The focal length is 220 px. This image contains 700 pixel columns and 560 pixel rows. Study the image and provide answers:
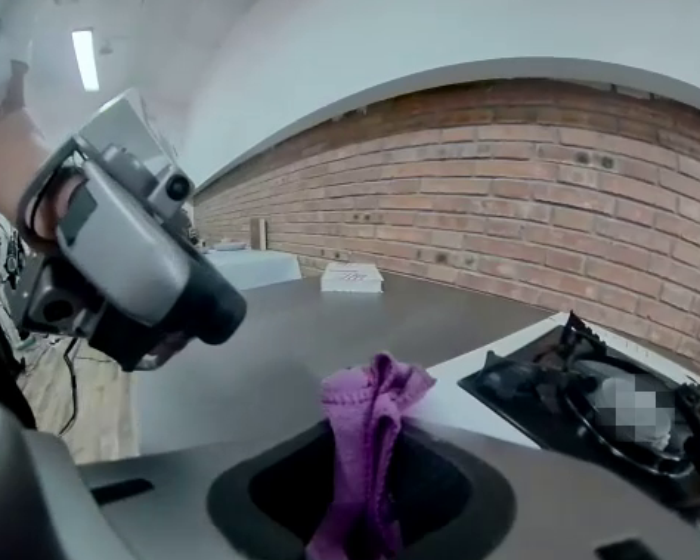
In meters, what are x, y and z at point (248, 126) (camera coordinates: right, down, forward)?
(-0.666, -1.026, 1.290)

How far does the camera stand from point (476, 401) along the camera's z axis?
0.108 m

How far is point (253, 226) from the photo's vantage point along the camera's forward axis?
1.560 metres

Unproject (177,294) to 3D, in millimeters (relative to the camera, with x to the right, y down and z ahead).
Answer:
(-49, 3, 56)

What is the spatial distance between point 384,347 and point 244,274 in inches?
38.50

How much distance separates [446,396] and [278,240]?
4.829 feet

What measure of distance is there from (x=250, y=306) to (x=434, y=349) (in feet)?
1.301

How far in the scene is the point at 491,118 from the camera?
55.2 cm

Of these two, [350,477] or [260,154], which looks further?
[260,154]

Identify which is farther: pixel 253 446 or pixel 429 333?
pixel 429 333

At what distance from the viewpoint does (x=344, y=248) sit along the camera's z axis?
1.045 meters

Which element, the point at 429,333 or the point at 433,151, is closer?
the point at 429,333

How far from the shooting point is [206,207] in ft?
8.694

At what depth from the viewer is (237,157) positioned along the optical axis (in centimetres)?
145.2

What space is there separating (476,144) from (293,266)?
3.436 ft

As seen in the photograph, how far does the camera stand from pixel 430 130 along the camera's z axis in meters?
0.693

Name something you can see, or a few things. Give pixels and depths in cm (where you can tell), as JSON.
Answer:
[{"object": "stove", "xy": [603, 393]}, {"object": "cloth", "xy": [366, 438], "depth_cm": 7.8}]

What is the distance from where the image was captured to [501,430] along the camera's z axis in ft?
0.280
